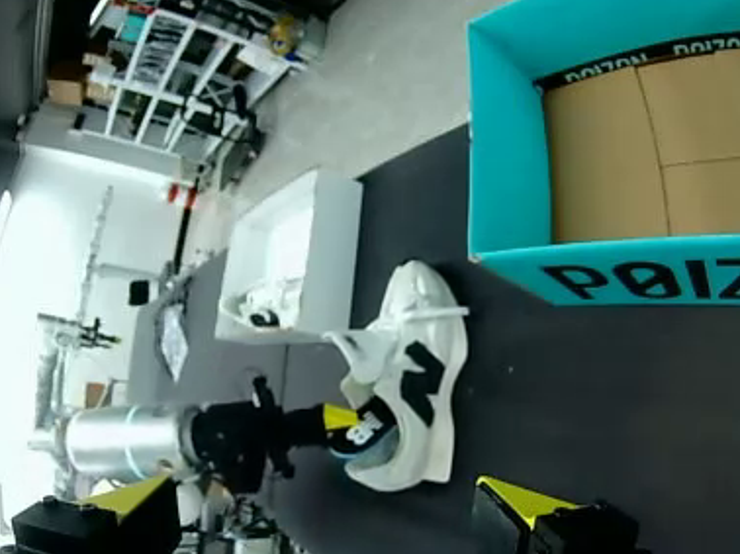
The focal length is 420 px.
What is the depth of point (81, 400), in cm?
404.7
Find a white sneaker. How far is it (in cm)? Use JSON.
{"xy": [406, 357], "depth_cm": 46.4}
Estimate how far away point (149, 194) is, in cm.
470.4
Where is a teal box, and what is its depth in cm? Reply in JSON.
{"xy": [549, 22], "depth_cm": 29.1}
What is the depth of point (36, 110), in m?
3.686
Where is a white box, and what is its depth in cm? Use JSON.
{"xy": [318, 228], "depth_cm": 66.1}
